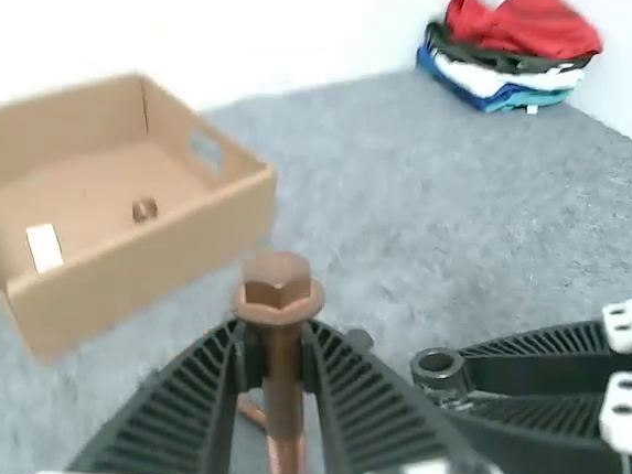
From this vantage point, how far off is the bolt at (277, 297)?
4.2 inches, roughly.
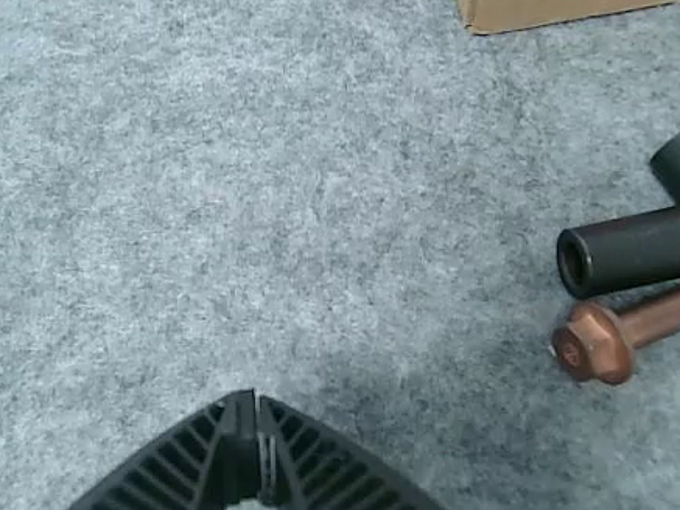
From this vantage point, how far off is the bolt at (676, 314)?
6.7 inches, roughly.
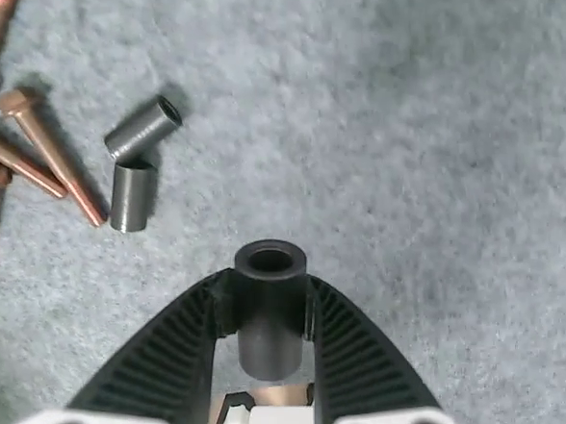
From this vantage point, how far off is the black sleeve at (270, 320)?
4.7 inches, roughly.
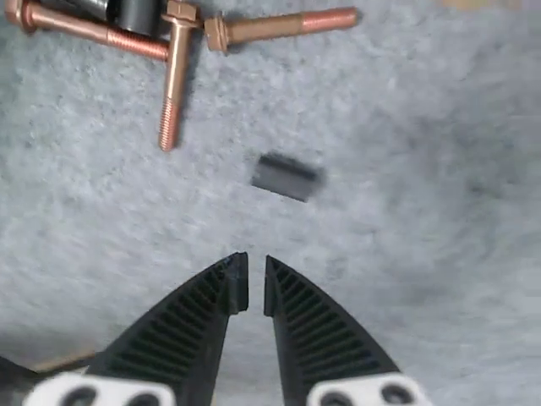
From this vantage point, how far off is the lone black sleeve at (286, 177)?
8.3 inches, roughly.
